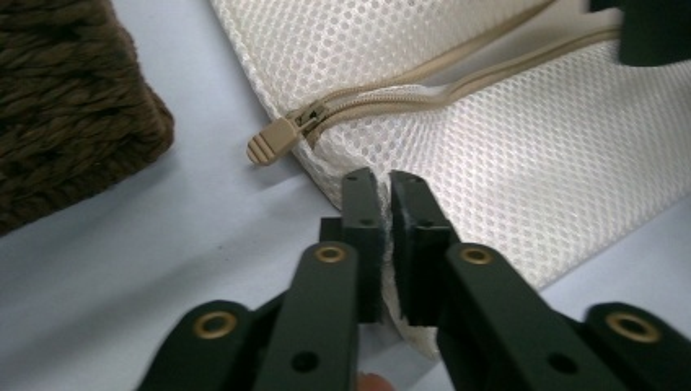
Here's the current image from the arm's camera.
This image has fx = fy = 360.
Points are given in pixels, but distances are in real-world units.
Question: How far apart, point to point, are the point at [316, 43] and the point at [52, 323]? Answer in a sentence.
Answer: As the crow flies, the point at [316, 43] to the point at [52, 323] is 4.2 in.

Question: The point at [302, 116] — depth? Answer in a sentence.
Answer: From the lens, the point at [302, 116] is about 4.1 in away.

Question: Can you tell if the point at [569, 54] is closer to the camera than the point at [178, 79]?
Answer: no

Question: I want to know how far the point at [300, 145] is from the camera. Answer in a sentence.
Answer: From where the picture was taken, the point at [300, 145] is about 4.0 in away.

